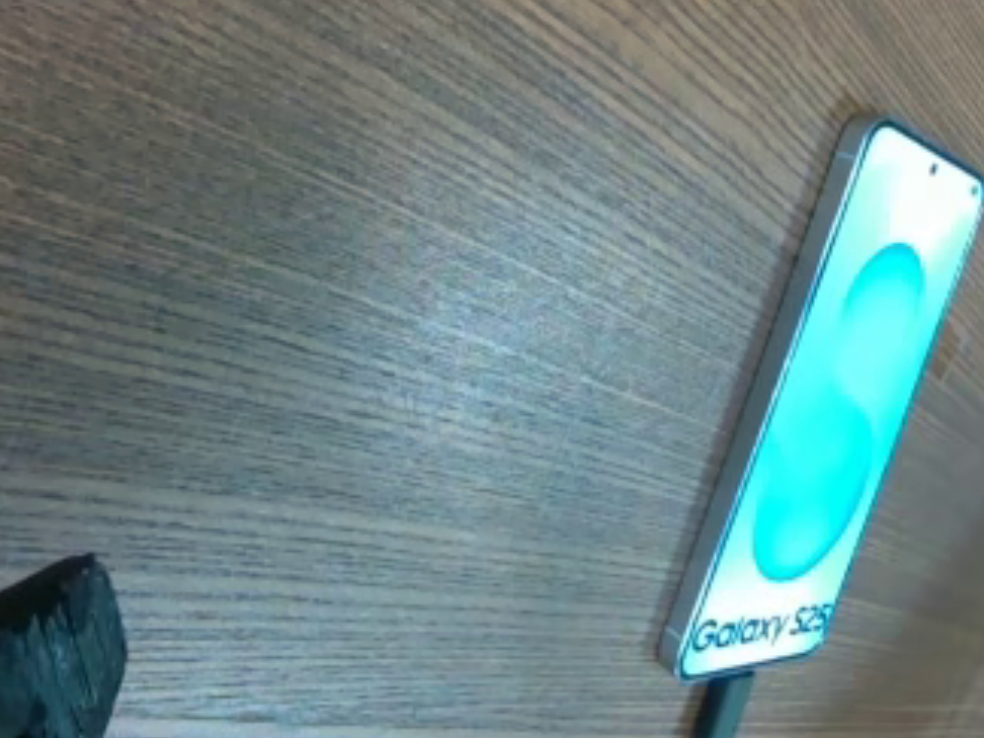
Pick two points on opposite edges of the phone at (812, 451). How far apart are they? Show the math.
Physical size ≈ 14.5 cm
Endpoints: (733, 670), (924, 142)
Apparent size = sqrt((924 - 733)^2 + (670 - 142)^2) = 561 px
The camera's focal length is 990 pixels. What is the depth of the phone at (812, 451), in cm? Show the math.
Depth = focal length * physical size / apparent size = 990 * 14.5 / 561 = 25.6 cm
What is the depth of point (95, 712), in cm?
9.1
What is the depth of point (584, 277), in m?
0.19
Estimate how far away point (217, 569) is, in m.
0.15
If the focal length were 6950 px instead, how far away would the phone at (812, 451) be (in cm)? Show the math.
Depth = focal length * physical size / apparent size = 6950 * 14.5 / 561 = 179.6 cm
